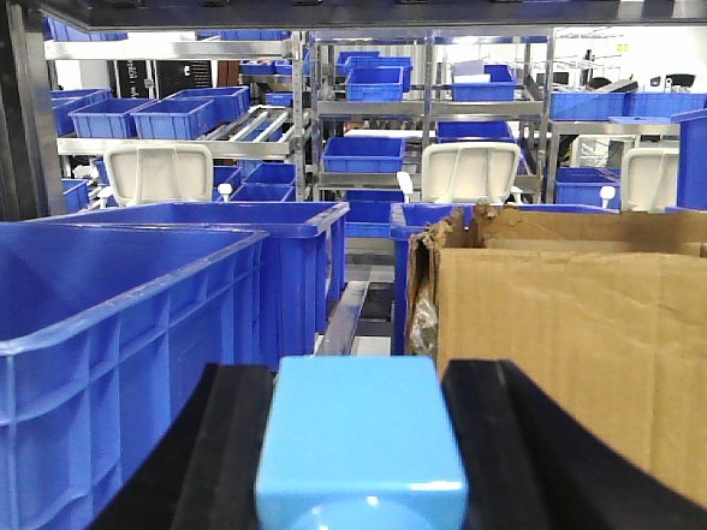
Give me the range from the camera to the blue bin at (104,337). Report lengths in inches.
Around 10.9 in.
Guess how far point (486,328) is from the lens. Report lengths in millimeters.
Roughly 310 mm from the viewpoint.
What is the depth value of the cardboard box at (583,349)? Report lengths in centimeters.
Looks like 30.2 cm.
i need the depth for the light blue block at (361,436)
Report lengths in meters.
0.090 m from the camera.
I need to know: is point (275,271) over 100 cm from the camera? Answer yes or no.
No
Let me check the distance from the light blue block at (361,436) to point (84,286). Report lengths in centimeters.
Close to 61.9 cm.
